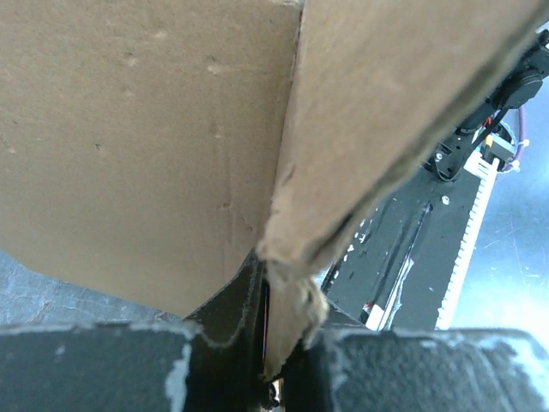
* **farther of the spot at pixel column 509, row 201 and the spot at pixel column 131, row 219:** the spot at pixel column 509, row 201
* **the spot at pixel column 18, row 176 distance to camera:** 7 inches
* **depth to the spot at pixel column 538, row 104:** 22 inches
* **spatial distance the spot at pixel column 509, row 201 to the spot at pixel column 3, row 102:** 20 inches
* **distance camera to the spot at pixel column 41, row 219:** 8 inches
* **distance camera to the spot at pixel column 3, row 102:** 5 inches
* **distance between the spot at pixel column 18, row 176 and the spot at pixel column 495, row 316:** 17 inches
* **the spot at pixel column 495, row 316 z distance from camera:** 15 inches
